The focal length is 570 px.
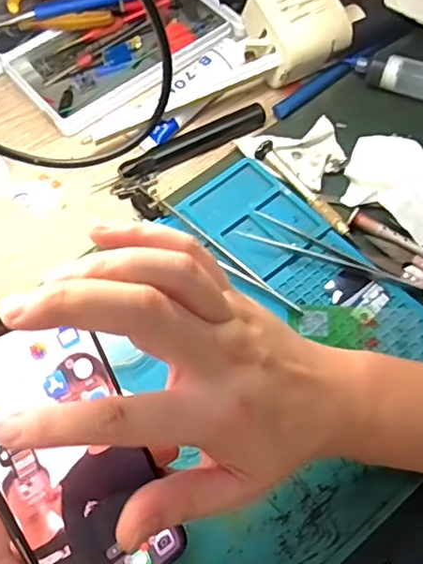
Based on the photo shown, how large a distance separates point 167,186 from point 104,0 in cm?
18.1

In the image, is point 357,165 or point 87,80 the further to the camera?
point 87,80

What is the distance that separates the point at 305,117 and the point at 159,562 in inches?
13.90

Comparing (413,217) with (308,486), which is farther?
(413,217)

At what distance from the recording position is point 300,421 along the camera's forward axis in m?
0.254

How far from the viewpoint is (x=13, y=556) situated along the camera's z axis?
0.220m

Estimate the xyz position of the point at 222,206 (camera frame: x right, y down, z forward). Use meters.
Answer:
(0.008, -0.055, 0.429)

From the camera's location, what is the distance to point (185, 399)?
223 millimetres

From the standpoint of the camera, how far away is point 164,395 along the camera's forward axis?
0.726 feet

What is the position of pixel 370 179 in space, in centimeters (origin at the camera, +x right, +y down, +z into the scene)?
(11.5, -7.4, 42.5)

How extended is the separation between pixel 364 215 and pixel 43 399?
27.1 centimetres

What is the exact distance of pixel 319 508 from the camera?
1.054 ft

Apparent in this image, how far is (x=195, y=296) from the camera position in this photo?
0.224 meters

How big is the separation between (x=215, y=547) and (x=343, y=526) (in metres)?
0.074

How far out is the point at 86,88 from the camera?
1.633ft

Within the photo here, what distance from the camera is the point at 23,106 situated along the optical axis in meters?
0.492

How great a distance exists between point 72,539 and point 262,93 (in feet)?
1.262

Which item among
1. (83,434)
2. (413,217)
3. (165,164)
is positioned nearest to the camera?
(83,434)

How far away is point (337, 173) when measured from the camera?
444mm

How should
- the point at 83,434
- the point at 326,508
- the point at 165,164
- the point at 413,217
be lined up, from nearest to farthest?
the point at 83,434 < the point at 326,508 < the point at 413,217 < the point at 165,164

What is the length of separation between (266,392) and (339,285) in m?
0.175

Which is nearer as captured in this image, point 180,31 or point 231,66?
point 231,66

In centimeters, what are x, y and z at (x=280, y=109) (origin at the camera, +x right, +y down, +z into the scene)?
(5.6, -13.9, 47.5)
